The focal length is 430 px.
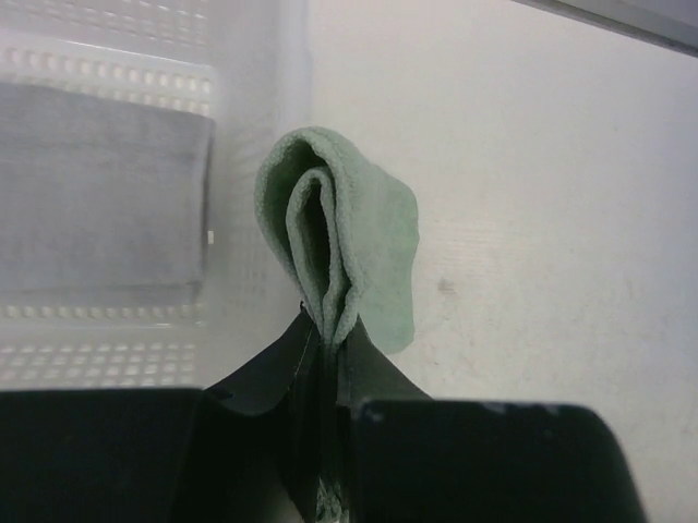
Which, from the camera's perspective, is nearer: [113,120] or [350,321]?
[350,321]

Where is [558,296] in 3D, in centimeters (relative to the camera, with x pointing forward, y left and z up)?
(41.2, -20.5, -2.9)

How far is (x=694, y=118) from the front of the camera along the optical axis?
45.3 cm

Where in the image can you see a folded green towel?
[372,240]

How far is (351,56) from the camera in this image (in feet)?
1.098

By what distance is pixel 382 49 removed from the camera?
1.122 feet

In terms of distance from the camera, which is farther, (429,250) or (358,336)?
(429,250)

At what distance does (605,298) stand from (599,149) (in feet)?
0.485

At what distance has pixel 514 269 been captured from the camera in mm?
394

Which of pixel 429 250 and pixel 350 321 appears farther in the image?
pixel 429 250

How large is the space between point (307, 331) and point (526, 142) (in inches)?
13.81

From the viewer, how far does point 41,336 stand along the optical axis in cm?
27.4

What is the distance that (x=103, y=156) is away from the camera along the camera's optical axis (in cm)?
26.0

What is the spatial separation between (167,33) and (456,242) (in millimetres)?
265

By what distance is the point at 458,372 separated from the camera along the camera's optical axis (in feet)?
1.249

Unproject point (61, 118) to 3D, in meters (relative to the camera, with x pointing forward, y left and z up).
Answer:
(0.254, 0.171, 0.089)

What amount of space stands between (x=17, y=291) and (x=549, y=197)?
42.2 centimetres

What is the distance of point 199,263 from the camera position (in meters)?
0.281
